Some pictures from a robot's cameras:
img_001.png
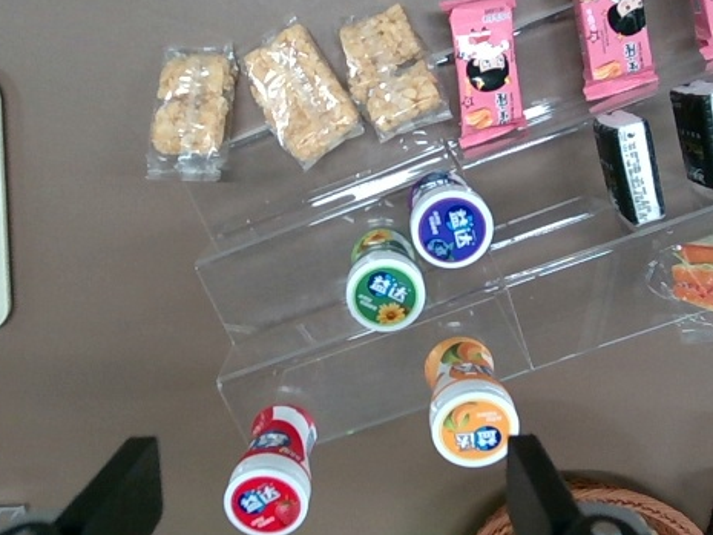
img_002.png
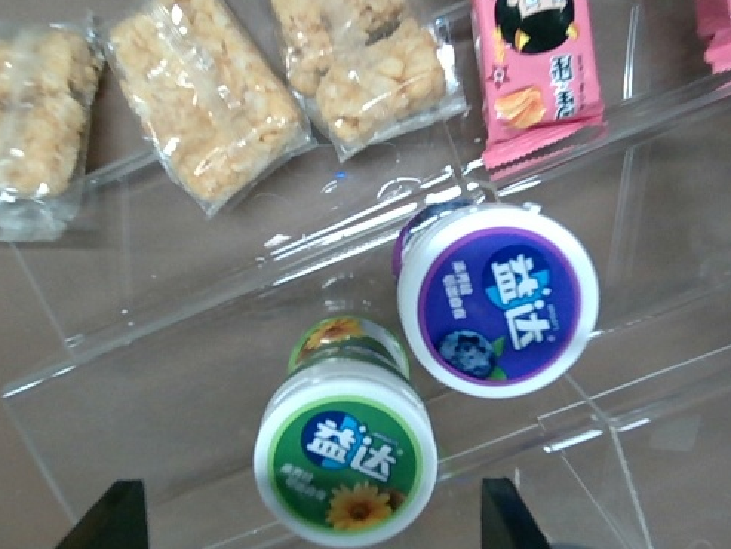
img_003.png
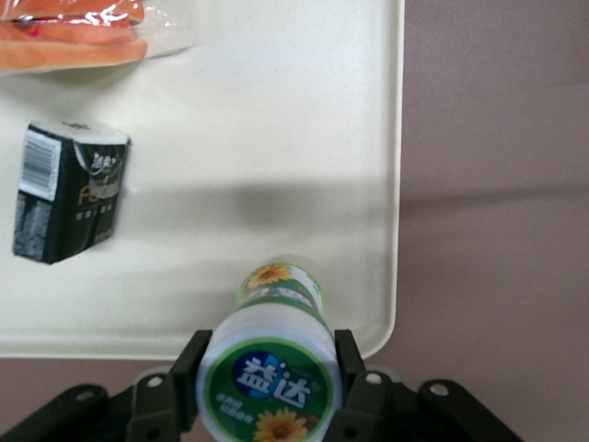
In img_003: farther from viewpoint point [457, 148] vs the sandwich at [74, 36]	point [457, 148]
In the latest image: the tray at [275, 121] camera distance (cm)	21.5
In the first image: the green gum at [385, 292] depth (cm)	40.8
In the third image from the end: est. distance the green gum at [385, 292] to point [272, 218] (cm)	19.9
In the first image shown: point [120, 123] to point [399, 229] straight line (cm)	27.7
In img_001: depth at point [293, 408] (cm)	45.6
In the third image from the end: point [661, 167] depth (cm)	48.1
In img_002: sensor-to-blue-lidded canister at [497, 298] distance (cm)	15.7
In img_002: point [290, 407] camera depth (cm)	16.4
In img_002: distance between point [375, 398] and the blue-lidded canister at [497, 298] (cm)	4.4
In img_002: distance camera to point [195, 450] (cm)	34.5
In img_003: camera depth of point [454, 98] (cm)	20.6
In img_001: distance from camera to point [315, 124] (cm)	49.4
